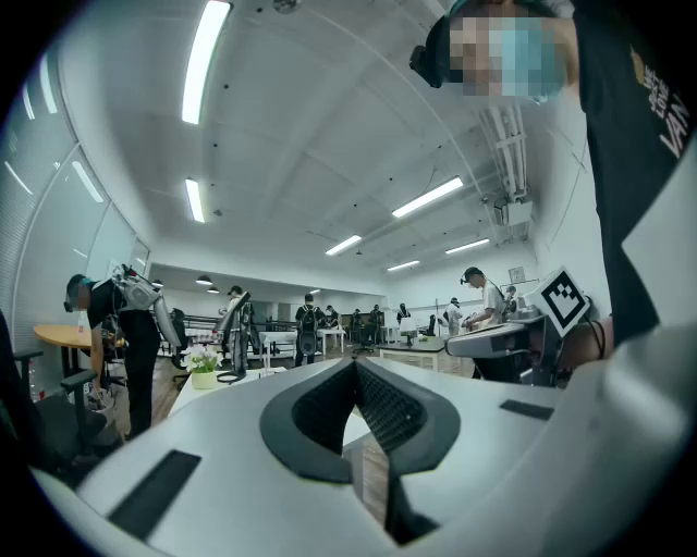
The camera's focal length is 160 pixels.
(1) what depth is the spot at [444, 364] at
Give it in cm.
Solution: That's 307.1 cm.
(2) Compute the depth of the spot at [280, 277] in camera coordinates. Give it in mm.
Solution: Around 4554 mm.
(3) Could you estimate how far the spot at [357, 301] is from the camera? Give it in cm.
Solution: Somewhere near 614.8 cm.
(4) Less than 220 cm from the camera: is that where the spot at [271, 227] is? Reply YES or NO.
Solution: NO.
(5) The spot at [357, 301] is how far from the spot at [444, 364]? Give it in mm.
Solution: Estimated: 3701 mm.
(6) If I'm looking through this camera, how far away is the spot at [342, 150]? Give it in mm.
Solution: Close to 2338 mm.
